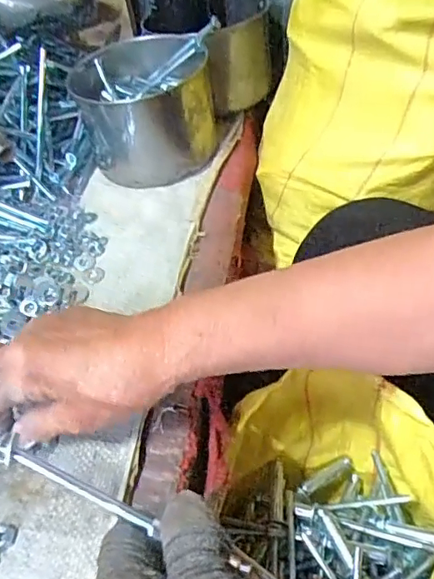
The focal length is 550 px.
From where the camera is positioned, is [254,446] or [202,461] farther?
[254,446]

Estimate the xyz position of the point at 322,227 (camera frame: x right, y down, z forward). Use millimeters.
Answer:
(98, -58, 511)

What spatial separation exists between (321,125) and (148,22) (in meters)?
0.229

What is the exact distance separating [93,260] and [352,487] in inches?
12.11

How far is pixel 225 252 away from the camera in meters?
0.460

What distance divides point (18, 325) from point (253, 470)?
8.58 inches

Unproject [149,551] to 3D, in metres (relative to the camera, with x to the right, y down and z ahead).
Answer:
(-0.029, 0.113, 0.232)

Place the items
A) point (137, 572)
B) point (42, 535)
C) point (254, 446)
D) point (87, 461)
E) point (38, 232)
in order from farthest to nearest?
point (38, 232) > point (254, 446) > point (87, 461) > point (42, 535) > point (137, 572)

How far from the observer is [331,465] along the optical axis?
1.562 ft

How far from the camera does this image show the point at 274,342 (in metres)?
0.304

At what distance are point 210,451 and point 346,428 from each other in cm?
15.3

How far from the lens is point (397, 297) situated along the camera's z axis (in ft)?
1.003

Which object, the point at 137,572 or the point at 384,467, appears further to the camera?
the point at 384,467

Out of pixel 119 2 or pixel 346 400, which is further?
pixel 119 2

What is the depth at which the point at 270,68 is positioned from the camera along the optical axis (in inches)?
23.62

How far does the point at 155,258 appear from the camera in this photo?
1.493 ft

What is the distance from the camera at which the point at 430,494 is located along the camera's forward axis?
354 millimetres

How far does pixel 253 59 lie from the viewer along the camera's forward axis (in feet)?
1.854

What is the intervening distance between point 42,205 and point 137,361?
0.280m

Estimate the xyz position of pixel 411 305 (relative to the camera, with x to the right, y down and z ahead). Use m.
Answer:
(0.108, 0.009, 0.306)

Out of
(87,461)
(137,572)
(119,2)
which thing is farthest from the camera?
(119,2)

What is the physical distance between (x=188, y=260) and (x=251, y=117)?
0.245m

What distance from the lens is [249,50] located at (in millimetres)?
553
